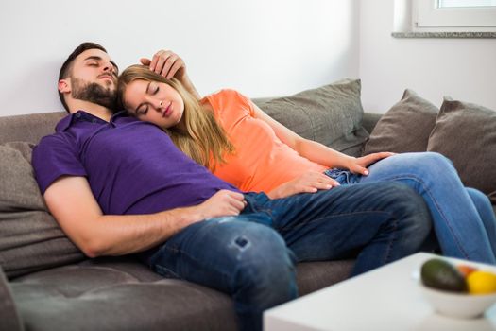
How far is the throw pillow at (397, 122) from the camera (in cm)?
318.2
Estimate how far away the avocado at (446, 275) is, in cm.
165.3
